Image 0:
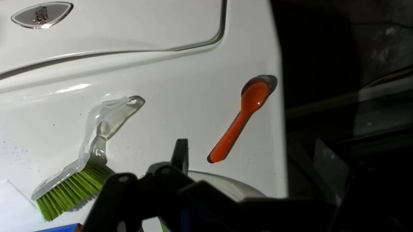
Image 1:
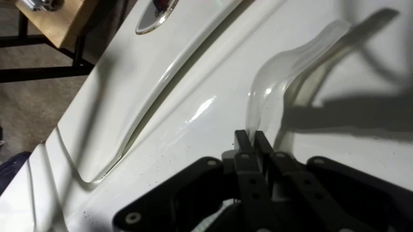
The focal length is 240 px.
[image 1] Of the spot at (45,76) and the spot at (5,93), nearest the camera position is the spot at (45,76).
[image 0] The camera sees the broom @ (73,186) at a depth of 15.6 inches.
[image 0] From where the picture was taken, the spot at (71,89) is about 14.1 inches away.
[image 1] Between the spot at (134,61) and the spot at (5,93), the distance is 87.8 inches.
